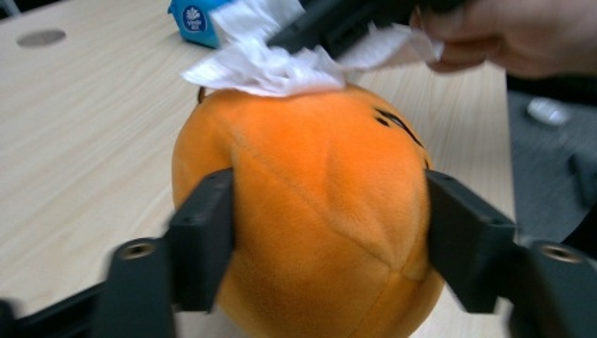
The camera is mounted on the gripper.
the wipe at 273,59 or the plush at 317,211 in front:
The plush.
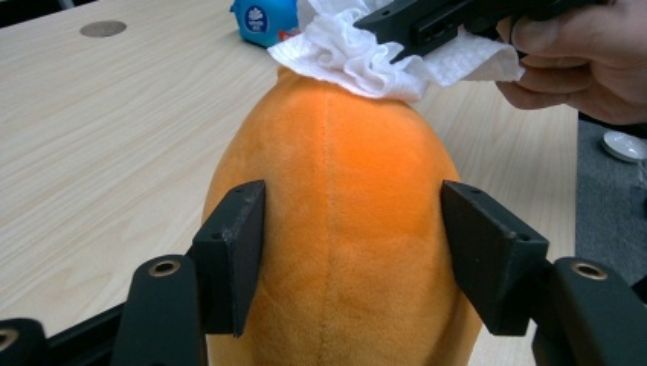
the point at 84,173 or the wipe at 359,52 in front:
The wipe at 359,52.
